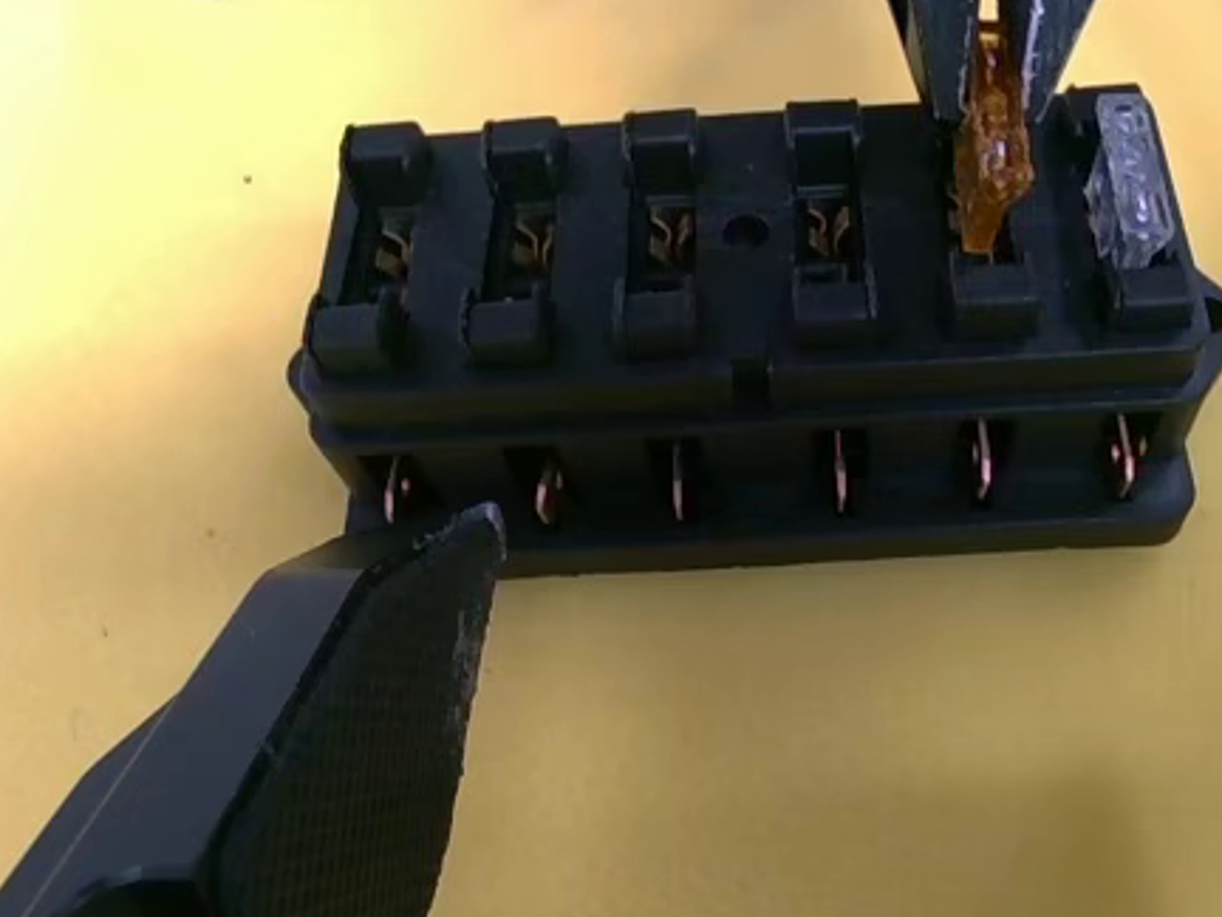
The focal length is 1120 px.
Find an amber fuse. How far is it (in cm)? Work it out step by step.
Pixel: (988, 171)
Edge pixels: (994, 21), (994, 244)
Span in pixels = 244 - 21 = 223 px
Physical span ~ 2.3 cm
Distance = focal length * physical span / span in pixels = 1120 * 2.3 / 223 = 11.6 cm
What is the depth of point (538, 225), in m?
0.131
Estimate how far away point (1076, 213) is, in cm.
12.4
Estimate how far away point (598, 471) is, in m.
0.130
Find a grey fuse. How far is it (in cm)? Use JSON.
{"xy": [1132, 208], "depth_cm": 11.7}
